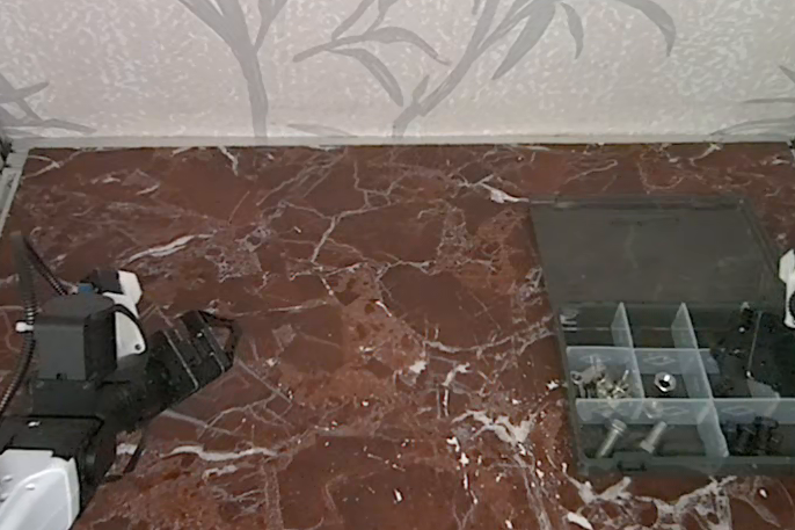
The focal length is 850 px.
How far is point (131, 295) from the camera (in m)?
0.819
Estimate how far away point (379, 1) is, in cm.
110.4
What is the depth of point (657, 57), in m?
1.174
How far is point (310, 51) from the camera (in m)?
1.166
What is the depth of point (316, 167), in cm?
121.1
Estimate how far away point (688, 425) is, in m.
0.952
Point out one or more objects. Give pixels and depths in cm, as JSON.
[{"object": "silver wing nut in box", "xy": [592, 380], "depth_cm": 96.2}]
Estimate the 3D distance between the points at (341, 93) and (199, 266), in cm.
32.2
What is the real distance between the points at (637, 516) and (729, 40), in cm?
64.4
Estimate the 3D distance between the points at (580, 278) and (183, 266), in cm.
50.9
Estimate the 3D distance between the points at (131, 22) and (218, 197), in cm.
25.8
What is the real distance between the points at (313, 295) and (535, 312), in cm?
27.8
